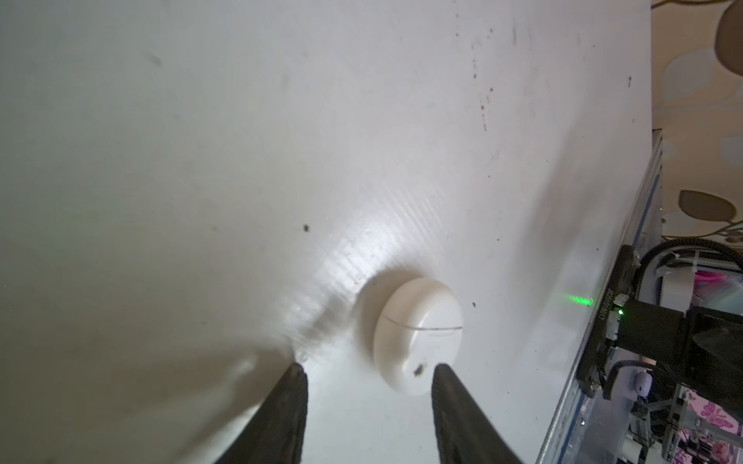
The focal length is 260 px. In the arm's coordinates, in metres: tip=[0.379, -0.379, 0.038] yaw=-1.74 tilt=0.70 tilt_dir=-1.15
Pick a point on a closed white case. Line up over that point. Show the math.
Closed white case: pixel (418, 333)
Going straight down, the gripper lands at: (340, 353)
Gap right in the image ~ 0.025 m
Gap up in the image ~ 0.010 m
Image right, in the arm's axes = (cos(yaw), sin(yaw)) = (cos(-1.74), sin(-1.74)) = (-0.168, -0.986)
Image up, in the arm's axes = (-sin(yaw), cos(yaw)) = (0.986, -0.168)
Move = gap right * image right + gap up * image up = 0.025 * (-0.168, -0.986) + 0.010 * (0.986, -0.168) = (0.006, -0.026) m
Goal = tip + move = (0.379, -0.379) + (0.006, -0.026) = (0.385, -0.405) m
Length of the move = sqrt(0.006**2 + (-0.026)**2) = 0.027 m
Already lined up (within 0.02 m)? 0.027 >= 0.02, so no
